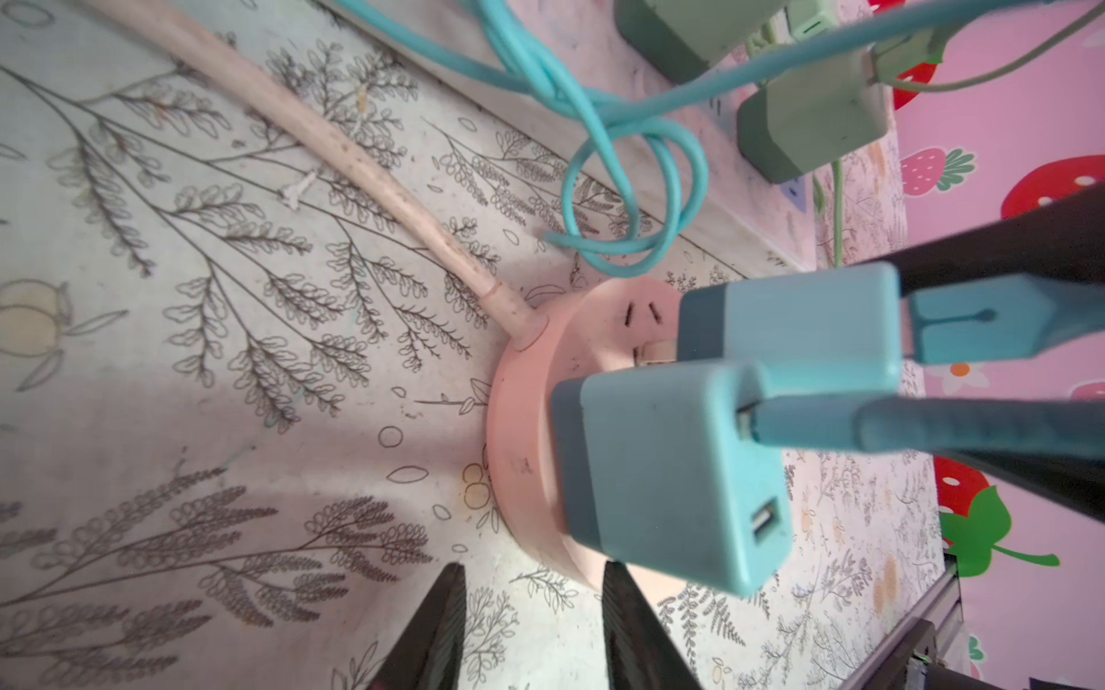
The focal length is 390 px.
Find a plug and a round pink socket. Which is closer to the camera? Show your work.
Plug: pixel (673, 492), depth: about 7.2 cm
Round pink socket: pixel (608, 319), depth: about 11.9 cm
Compare the depths: 7.2 < 11.9
Closer to the camera: plug
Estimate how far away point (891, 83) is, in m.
0.158
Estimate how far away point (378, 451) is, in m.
0.105
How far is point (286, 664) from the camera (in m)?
0.089
